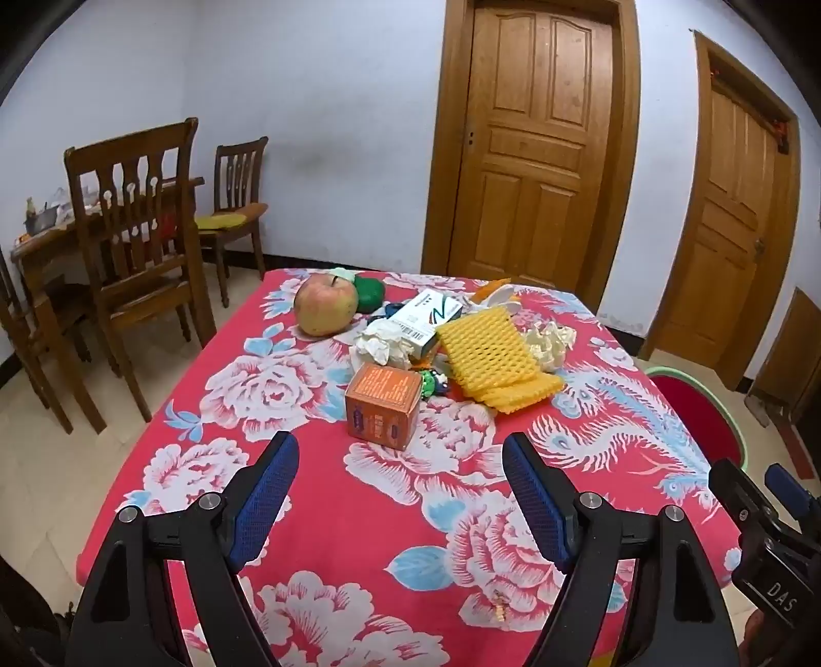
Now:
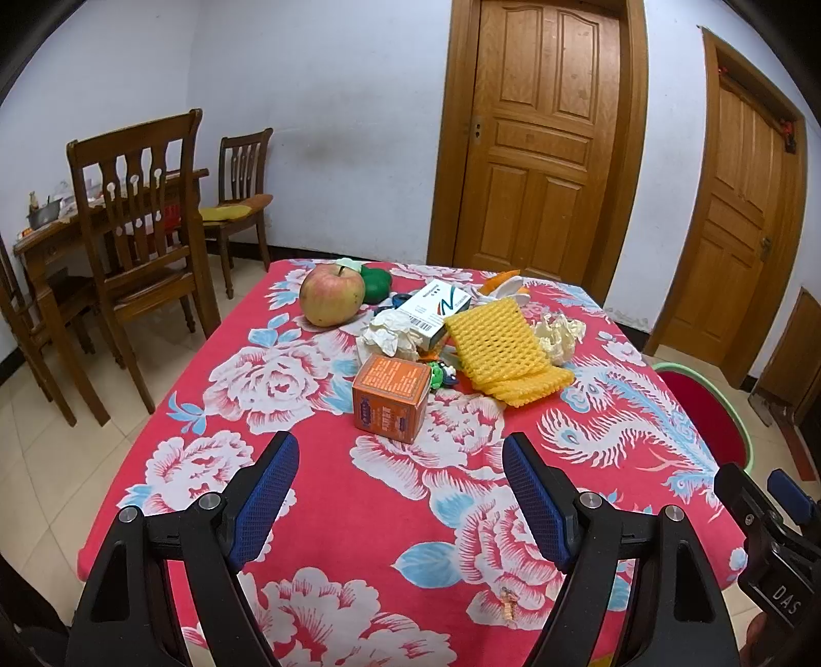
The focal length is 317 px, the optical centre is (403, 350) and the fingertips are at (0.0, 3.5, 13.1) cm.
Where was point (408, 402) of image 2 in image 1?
[400, 409]
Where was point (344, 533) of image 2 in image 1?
[337, 538]
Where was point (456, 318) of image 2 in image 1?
[448, 327]
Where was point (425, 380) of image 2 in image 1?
[417, 389]
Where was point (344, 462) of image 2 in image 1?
[337, 469]
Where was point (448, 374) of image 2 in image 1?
[439, 382]
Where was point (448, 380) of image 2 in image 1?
[439, 388]
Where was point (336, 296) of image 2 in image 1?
[330, 306]
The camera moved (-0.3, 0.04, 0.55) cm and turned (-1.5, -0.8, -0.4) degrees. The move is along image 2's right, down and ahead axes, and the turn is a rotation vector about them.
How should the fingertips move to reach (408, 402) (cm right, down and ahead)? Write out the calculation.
In image 1: (400, 409)
Lens distortion: small
Corrected for the turn = (400, 409) rotated by (1.5, 0.8, 0.4) degrees = (404, 400)
Parallax in x = 404 - 408 = -4 px, too small to triangulate
Depth by eye ≈ 21.0 cm
Right of the camera = (x - centre x) * depth / focal length = (408 - 403) * 21.0 / 317 = 0.3 cm
Down from the camera = (y - centre y) * depth / focal length = (402 - 350) * 21.0 / 317 = 3.4 cm
From the fingertips = (right, down, depth) - fingertips = (0.3, 3.4, 21.0) - (0.0, 3.5, 13.1) = (0.3, -0.1, 7.9) cm
Would closing now pinch that exact spot? no
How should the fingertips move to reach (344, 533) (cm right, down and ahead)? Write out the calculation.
In image 1: (337, 538)
Lens distortion: too large to triangulate
Depth by eye ≈ 17.1 cm
Right of the camera ≈ -3.7 cm
Down from the camera ≈ 11.4 cm
From the fingertips = (right, down, depth) - fingertips = (-3.7, 11.4, 17.1) - (0.0, 3.5, 13.1) = (-3.7, 7.9, 4.0) cm
Would closing now pinch that exact spot? no
